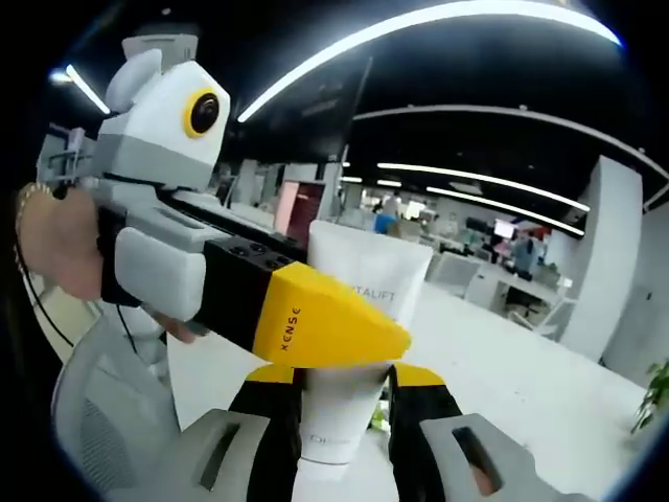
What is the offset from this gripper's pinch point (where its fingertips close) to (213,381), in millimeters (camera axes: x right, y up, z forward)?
(-249, -158, 169)

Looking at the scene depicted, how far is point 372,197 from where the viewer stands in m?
5.548

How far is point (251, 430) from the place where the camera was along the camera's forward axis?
0.048 m

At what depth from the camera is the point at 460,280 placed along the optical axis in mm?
1760

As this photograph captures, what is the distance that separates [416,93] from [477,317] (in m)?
2.831

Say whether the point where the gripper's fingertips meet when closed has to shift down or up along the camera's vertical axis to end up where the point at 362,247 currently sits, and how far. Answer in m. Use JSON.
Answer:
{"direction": "up", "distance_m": 0.061}

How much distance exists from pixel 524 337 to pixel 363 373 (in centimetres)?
97.3

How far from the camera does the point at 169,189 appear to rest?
8.1 cm

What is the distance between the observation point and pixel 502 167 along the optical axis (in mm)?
3312

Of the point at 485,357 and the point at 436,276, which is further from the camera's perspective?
the point at 436,276

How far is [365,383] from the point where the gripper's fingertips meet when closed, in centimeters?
2.9

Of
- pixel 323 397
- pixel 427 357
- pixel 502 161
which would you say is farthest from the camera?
pixel 502 161

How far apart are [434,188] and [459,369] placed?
18.467ft

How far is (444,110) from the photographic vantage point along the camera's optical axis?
7.387 feet

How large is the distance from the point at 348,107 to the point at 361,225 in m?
2.904

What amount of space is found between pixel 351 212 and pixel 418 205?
8.634 ft

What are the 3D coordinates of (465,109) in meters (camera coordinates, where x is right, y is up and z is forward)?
(1.489, 1.922, 2.018)

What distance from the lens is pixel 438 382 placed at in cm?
8.2

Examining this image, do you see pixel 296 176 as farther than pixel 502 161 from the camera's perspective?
Yes

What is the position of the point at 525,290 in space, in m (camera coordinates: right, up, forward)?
(1.785, -0.295, 1.690)

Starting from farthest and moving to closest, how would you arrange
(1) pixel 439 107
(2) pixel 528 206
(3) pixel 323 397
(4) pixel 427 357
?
1. (2) pixel 528 206
2. (1) pixel 439 107
3. (4) pixel 427 357
4. (3) pixel 323 397

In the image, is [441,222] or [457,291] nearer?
[457,291]

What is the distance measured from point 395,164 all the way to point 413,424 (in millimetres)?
5772

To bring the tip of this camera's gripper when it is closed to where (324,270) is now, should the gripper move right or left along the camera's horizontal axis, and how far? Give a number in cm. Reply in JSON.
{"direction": "left", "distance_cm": 2.2}

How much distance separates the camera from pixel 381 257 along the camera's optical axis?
9.9 cm

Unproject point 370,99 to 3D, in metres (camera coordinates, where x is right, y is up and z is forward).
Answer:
(0.340, 2.431, 2.683)

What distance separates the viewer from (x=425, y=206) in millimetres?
5457
